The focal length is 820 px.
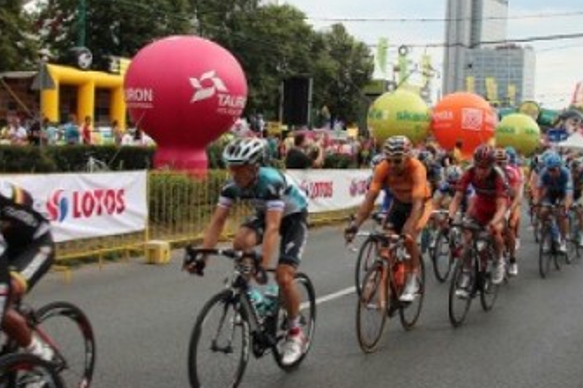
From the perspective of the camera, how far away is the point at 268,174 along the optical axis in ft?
20.4

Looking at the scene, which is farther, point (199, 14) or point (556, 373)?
point (199, 14)

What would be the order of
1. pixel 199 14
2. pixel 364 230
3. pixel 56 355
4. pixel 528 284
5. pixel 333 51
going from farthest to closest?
1. pixel 333 51
2. pixel 199 14
3. pixel 364 230
4. pixel 528 284
5. pixel 56 355

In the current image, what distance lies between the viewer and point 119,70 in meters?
34.6

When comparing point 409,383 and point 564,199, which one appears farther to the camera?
point 564,199

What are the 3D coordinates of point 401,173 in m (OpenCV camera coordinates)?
(1.15, -0.22, 8.51)

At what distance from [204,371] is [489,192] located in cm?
542

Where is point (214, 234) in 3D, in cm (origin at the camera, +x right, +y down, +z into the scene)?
(-58, 31, 628)

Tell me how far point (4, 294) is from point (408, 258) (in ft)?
15.7

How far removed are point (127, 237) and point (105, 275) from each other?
174 cm

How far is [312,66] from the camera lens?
64.8 metres

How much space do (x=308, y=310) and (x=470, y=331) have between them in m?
2.27

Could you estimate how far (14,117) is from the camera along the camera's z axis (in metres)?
27.4

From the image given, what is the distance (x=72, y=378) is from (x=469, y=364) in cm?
340

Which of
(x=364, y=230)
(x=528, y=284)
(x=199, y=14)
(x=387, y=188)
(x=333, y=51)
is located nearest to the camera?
(x=387, y=188)

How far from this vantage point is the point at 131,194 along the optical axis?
12.7 m

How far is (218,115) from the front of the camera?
55.9ft

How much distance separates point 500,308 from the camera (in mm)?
9754

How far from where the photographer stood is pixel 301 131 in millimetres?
23056

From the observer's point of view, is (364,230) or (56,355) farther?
(364,230)

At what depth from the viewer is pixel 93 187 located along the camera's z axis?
11877mm

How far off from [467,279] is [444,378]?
2.41 meters

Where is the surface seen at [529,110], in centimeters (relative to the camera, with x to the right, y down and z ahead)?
(1678, -588, 5706)
